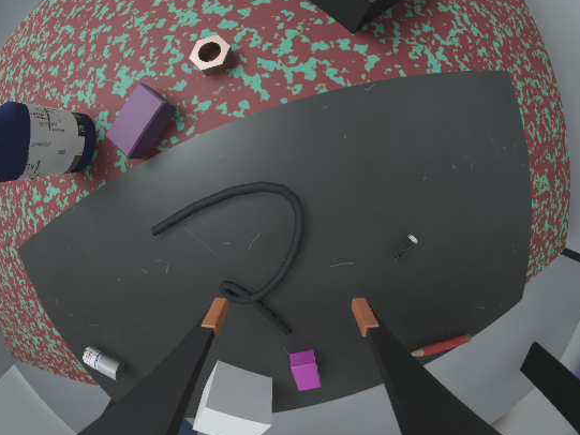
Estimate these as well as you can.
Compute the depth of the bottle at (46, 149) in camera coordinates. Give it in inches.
3.6
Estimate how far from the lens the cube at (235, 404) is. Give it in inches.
6.0
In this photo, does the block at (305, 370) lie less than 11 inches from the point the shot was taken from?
yep
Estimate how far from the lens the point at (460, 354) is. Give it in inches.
43.8
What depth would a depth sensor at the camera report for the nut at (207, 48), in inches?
5.2
